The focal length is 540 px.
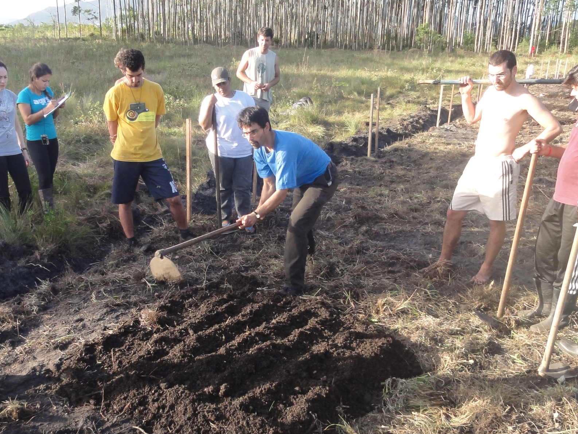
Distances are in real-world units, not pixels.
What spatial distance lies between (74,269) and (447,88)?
14748 millimetres

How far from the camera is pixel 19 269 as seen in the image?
4.65m

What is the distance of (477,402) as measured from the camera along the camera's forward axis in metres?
3.06

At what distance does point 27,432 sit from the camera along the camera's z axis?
2.69m

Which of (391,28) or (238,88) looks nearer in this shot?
(238,88)

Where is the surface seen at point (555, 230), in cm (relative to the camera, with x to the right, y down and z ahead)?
(181, 11, 392)

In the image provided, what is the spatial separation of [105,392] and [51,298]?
5.23 ft

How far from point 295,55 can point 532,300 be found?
18639 millimetres

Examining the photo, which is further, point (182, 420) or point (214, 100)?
point (214, 100)

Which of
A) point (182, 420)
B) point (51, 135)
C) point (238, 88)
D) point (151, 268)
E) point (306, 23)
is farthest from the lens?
point (306, 23)

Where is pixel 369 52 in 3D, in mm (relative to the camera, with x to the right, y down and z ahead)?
(3586, -7458, 26095)

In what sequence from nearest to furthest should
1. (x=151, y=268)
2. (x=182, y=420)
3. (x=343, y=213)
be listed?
(x=182, y=420), (x=151, y=268), (x=343, y=213)

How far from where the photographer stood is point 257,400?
2.94m

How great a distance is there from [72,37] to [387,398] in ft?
79.1

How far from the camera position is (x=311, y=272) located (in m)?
4.68

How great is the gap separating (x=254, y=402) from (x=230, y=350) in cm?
52

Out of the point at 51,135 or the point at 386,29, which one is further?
the point at 386,29

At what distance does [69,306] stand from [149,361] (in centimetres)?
127

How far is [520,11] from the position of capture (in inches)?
1225

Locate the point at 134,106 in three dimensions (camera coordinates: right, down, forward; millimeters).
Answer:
(-1346, -952, 4674)

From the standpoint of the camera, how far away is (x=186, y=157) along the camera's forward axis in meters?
5.97

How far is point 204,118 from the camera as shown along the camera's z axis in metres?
5.19

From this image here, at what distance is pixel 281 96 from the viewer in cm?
1266
